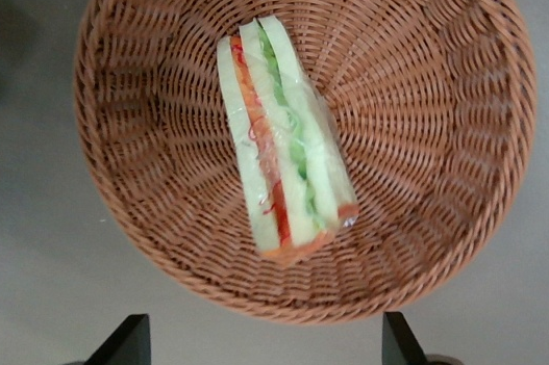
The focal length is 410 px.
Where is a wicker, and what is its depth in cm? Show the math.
Location: (434, 92)
Edge pixels: (77, 114), (534, 114)
Apparent size = 534 - 77 = 457 px
Real size ≈ 28.8 cm
Depth = focal length · real size / apparent size = 410 · 28.8 / 457 = 25.8 cm
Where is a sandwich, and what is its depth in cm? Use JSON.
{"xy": [283, 150], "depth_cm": 21.2}
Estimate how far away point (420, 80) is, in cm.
28.1
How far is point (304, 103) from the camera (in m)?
0.225
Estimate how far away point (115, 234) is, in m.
0.347
